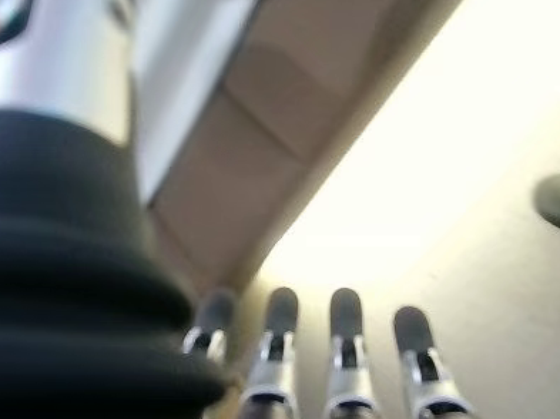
Measured from the camera, the point at (160, 63) is 21.3 inches away.
Looking at the point at (334, 124) and the point at (480, 94), what sits nearer the lens is the point at (334, 124).
In this image, the depth of the point at (552, 278) is roughly 22.2 inches.
The point at (399, 238) has a depth from the camera of 25.6 inches.
The camera is separated from the point at (235, 217) by 22.8 inches.
